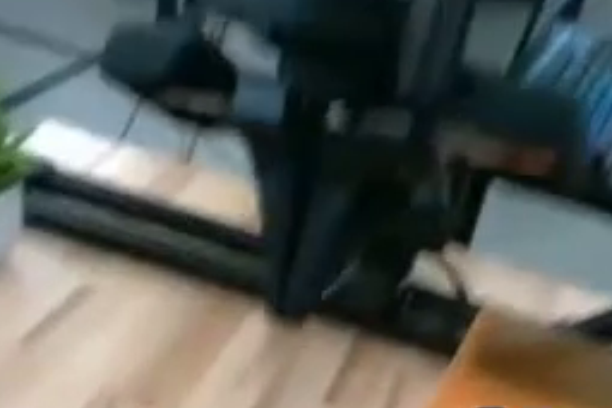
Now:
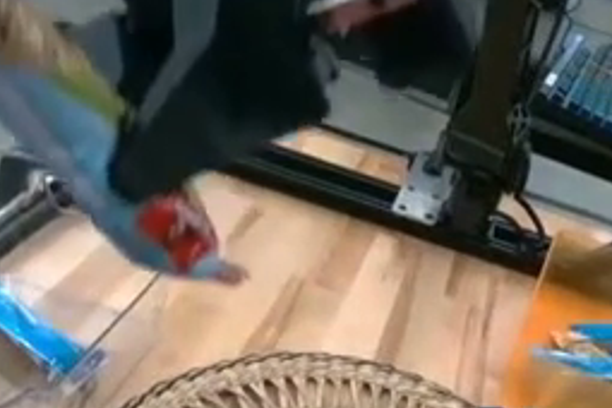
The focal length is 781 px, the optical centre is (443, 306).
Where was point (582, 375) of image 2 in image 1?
out of view
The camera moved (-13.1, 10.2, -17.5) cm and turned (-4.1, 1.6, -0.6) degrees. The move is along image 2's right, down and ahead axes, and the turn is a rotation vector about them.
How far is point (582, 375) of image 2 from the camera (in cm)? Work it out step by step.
Match in image 1: out of view, so can't triangulate
Depth by eye ~ 65.4 cm
